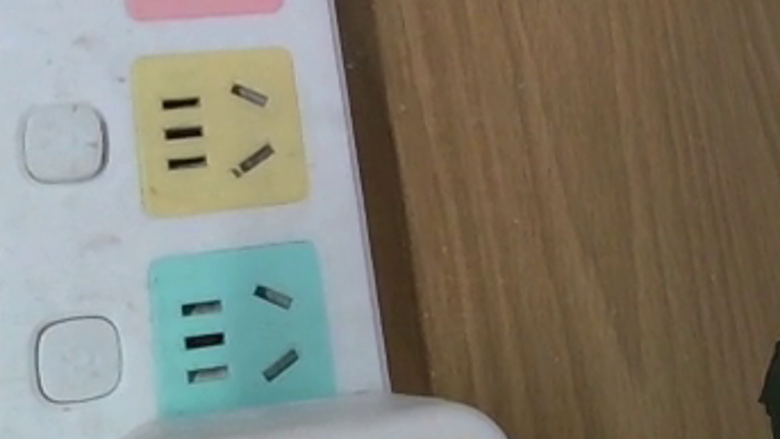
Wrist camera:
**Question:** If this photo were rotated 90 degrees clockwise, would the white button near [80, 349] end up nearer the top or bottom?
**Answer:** Top

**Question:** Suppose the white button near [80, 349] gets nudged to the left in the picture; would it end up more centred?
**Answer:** No

